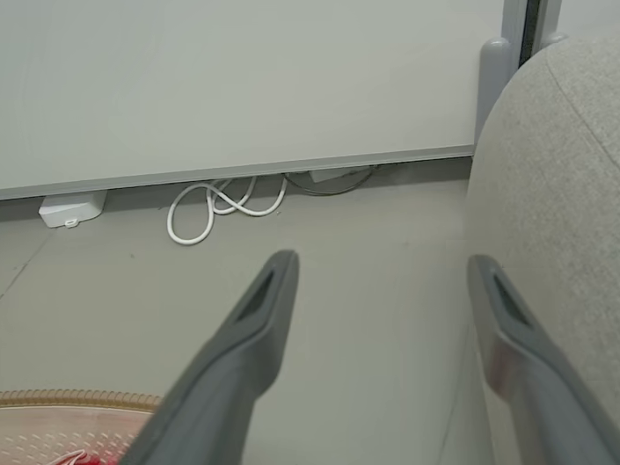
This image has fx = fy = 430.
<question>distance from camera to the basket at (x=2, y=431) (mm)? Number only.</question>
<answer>391</answer>
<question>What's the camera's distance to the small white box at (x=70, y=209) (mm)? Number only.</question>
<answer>806</answer>
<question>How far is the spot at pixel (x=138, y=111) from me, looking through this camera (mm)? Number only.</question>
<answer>665</answer>
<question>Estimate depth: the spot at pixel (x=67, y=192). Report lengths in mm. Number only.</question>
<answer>781</answer>
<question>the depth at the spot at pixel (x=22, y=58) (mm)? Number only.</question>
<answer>630</answer>
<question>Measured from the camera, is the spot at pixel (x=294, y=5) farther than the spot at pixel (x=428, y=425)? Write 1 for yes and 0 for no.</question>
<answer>1</answer>
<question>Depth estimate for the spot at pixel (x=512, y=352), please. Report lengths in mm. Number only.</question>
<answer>70</answer>
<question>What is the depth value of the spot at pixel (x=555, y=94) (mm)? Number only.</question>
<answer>238</answer>
